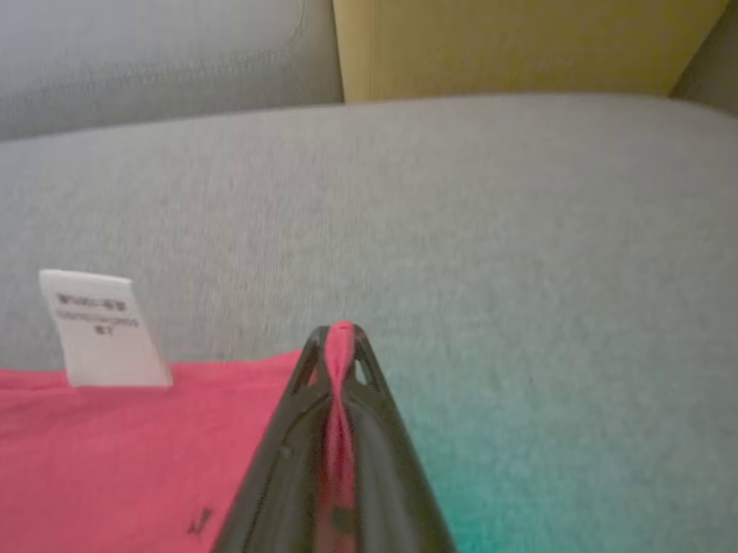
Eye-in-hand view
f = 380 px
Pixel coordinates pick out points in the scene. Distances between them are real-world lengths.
Based on this photo, what's the distance between the spot at <171, 173> and the spot at <583, 390>? Answer: Approximately 21 cm.
Give the 3D distance separating the spot at <495, 388> and the spot at <365, 91>. Answer: ~32 cm
what's the real distance the spot at <133, 197> to the spot at <591, 316> Answer: Best guess: 21 cm.
In this image, which is closer: the spot at <591, 316> or the spot at <365, 91>? Answer: That would be the spot at <591, 316>.
Find the distance between the spot at <133, 197> and the camera. Answer: 18 cm, roughly.
